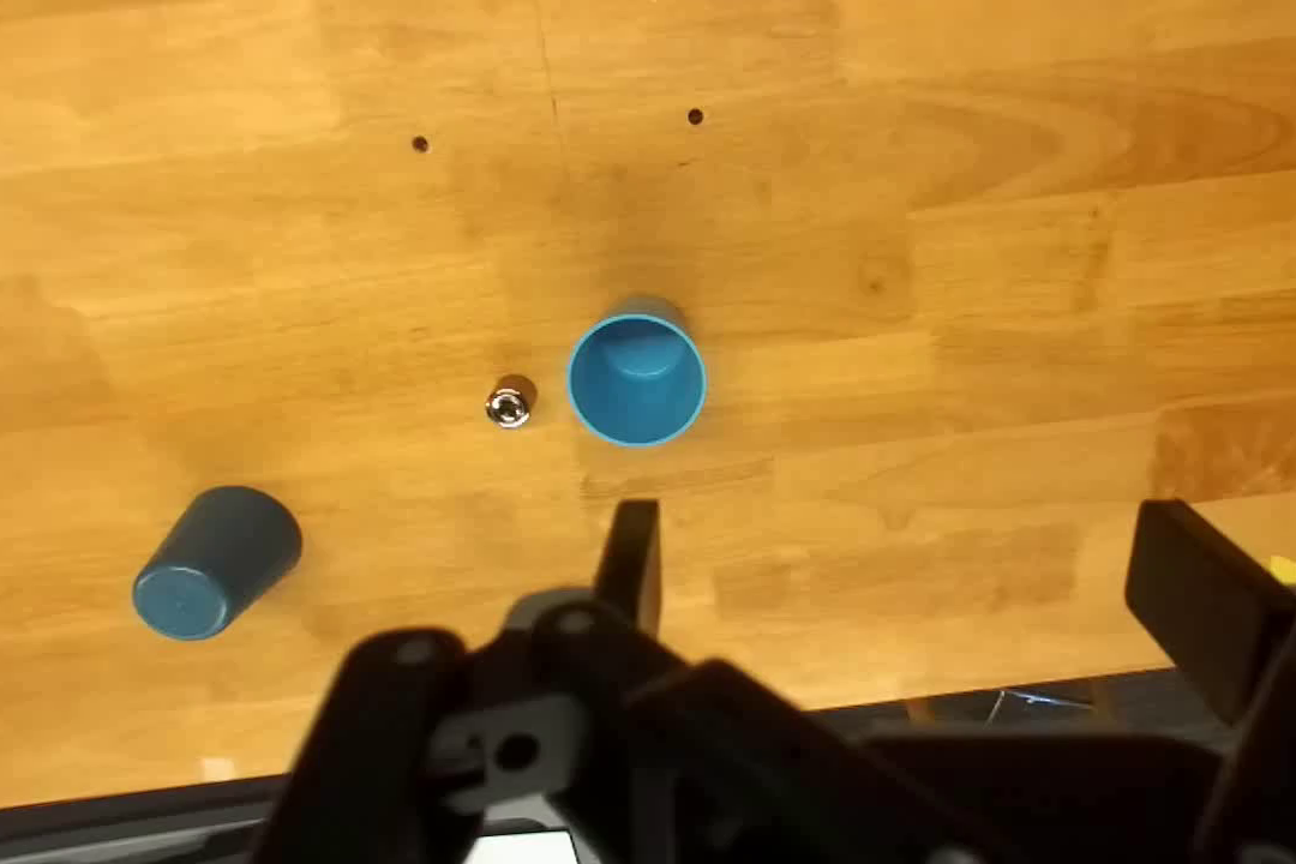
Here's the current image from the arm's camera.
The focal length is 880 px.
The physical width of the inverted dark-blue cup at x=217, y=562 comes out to 69 millimeters.
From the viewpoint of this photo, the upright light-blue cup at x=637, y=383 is 554 millimeters away.
